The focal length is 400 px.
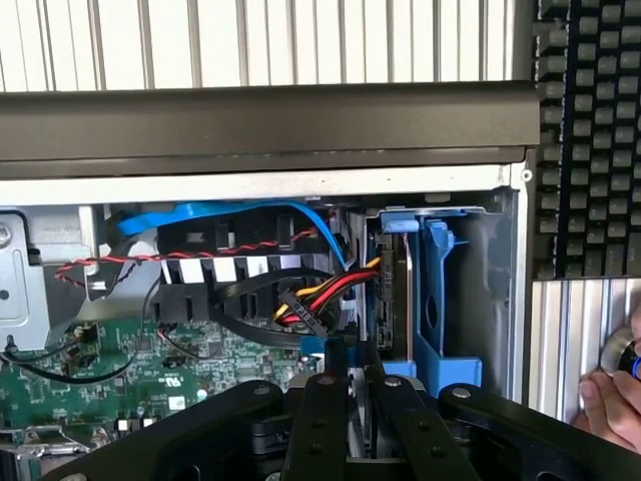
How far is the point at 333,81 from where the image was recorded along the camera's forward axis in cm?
33.9

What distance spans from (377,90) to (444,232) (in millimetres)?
80

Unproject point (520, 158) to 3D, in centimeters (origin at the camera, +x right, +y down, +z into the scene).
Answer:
(8.7, -3.8, 17.1)

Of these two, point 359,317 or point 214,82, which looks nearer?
point 359,317

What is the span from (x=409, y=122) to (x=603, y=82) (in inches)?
9.64

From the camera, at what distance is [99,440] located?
33.7cm

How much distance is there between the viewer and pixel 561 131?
31.5cm

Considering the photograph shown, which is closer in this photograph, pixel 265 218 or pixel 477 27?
pixel 265 218

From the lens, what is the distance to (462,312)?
246 millimetres

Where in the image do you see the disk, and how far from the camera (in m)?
[403, 292], 0.196 m

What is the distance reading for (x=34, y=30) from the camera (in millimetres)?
319

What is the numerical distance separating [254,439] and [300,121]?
121 millimetres

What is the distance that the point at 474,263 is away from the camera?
9.08 inches

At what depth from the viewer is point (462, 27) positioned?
34.0 centimetres

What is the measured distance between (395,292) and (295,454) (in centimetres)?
13.0

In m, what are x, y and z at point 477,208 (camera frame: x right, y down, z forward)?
(0.076, -0.017, 0.190)

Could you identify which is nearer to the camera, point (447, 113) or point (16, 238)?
point (447, 113)

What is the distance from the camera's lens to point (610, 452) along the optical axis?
0.077 meters
